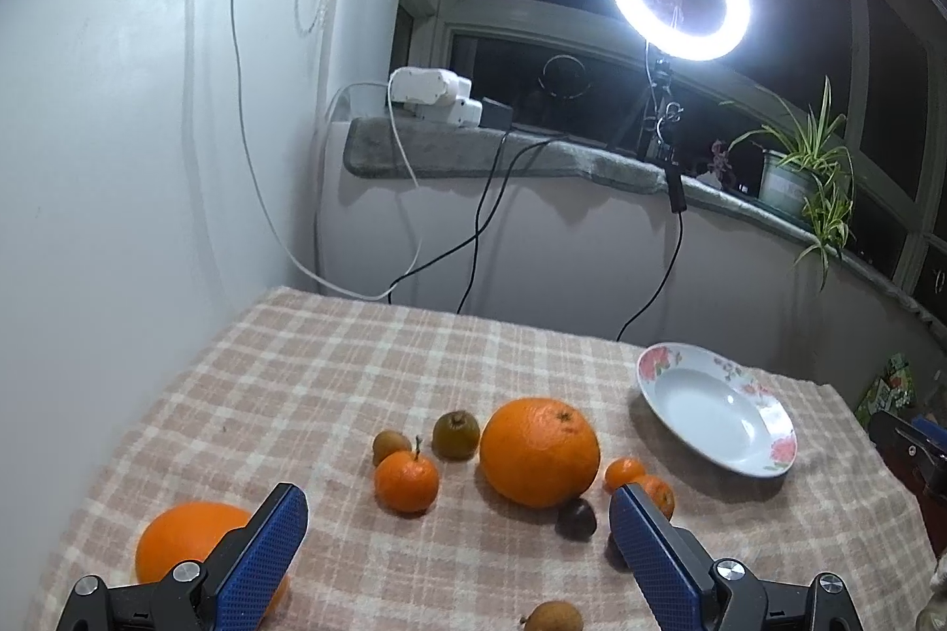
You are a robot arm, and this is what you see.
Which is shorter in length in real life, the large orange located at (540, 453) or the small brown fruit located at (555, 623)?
The small brown fruit

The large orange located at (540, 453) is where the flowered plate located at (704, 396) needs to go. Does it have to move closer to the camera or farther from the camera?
Closer

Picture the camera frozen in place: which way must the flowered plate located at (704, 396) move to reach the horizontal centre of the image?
Left

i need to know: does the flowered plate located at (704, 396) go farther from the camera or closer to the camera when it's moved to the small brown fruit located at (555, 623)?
Closer

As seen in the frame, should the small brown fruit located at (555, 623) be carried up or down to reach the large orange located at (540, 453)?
Up

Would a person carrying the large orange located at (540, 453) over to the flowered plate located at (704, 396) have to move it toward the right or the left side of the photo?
Right

